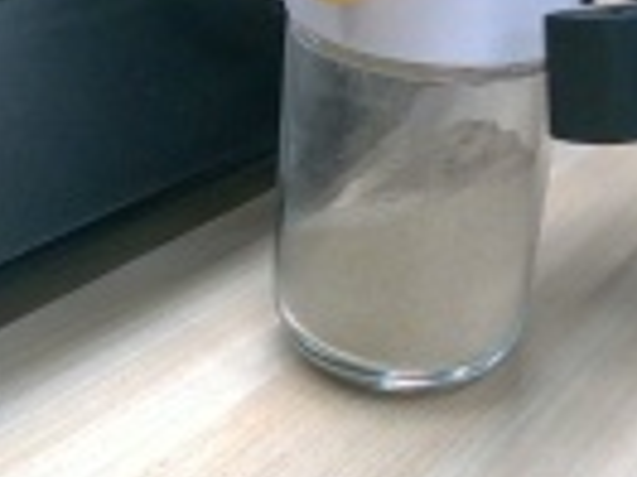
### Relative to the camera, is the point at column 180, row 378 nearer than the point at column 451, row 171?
nope

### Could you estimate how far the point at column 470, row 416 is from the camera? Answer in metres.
0.227

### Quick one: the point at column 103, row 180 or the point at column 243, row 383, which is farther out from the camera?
point at column 103, row 180

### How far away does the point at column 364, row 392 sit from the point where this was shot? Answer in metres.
0.233

